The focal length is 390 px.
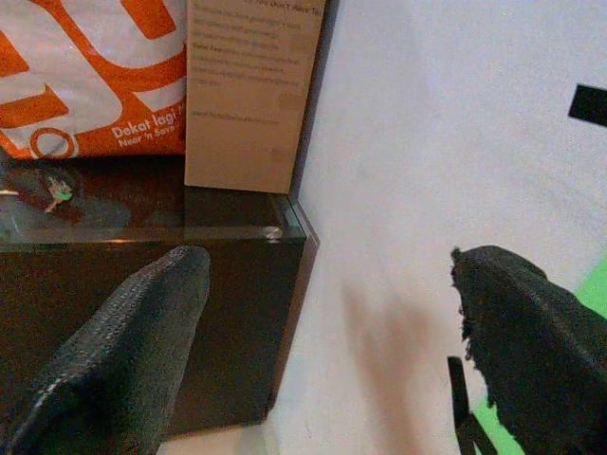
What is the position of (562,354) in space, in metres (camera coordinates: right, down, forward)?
(0.045, 0.023, 0.065)

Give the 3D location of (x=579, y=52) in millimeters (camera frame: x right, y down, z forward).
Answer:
(143, -89, 196)

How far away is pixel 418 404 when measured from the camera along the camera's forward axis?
344mm

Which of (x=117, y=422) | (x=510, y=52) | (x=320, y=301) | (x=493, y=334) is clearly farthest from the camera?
(x=320, y=301)

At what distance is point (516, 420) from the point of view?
7.8 cm

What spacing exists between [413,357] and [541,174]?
0.202 metres

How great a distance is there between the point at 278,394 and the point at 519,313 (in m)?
0.807

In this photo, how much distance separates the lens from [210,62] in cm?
50.0

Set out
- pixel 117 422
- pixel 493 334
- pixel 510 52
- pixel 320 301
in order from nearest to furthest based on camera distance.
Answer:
1. pixel 117 422
2. pixel 493 334
3. pixel 510 52
4. pixel 320 301

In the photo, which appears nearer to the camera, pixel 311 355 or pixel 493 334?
pixel 493 334

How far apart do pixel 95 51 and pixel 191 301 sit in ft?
1.843

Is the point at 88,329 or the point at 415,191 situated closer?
the point at 88,329

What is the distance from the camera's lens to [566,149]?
20.4 centimetres

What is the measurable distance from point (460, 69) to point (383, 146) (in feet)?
0.389

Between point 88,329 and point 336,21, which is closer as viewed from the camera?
point 88,329

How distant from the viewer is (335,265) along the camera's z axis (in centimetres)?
51.6

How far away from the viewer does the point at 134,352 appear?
6.2 cm

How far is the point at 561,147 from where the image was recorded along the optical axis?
0.677ft

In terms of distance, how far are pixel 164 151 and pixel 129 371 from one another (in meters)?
0.634

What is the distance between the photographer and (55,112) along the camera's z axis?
545mm

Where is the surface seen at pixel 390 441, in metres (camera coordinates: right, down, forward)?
(0.092, 0.228, 0.398)

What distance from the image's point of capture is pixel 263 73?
1.699ft

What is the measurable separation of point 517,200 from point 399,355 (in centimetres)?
20.3
